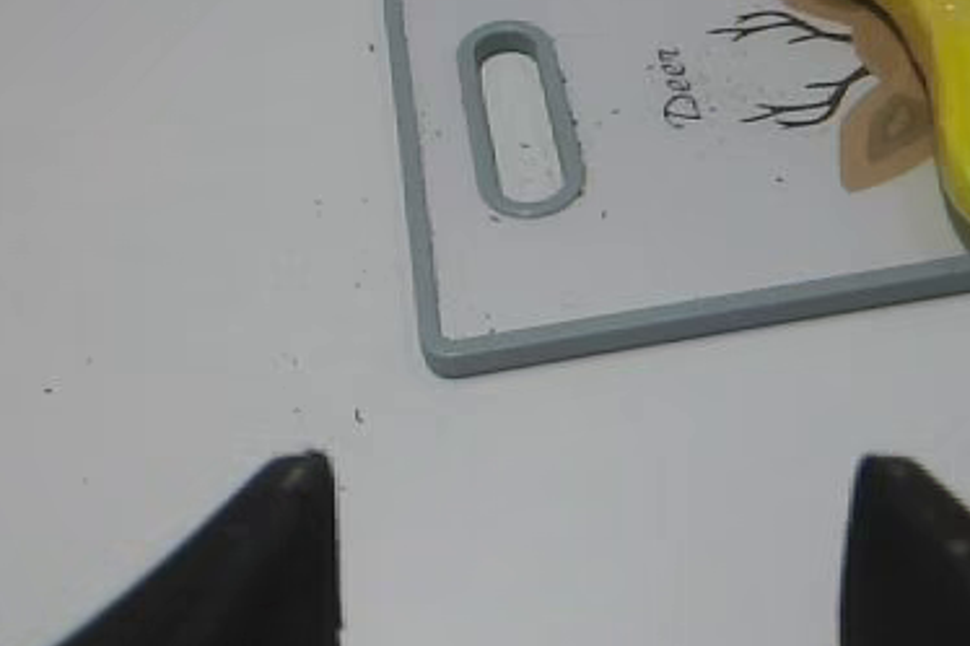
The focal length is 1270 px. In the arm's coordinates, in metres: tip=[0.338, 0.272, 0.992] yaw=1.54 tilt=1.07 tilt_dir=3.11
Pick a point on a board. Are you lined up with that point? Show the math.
Board: pixel (735, 169)
Spot straight below the gripper: below the image
Gap right in the image ≈ 0.060 m
Gap up in the image ≈ 0.266 m
Image right, in the arm's axes = (cos(yaw), sin(yaw)) = (cos(1.54), sin(1.54)) = (0.031, 1.000)
Image up, in the arm's axes = (-sin(yaw), cos(yaw)) = (-1.000, 0.031)
Move = gap right * image right + gap up * image up = 0.060 * (0.031, 1.000) + 0.266 * (-1.000, 0.031) = (-0.264, 0.068) m
Goal = tip + move = (0.338, 0.272) + (-0.264, 0.068) = (0.074, 0.340) m
Length of the move = sqrt((-0.264)^2 + 0.068^2) = 0.273 m
Lined up (within 0.02 m)? 0.273 >= 0.02, so no
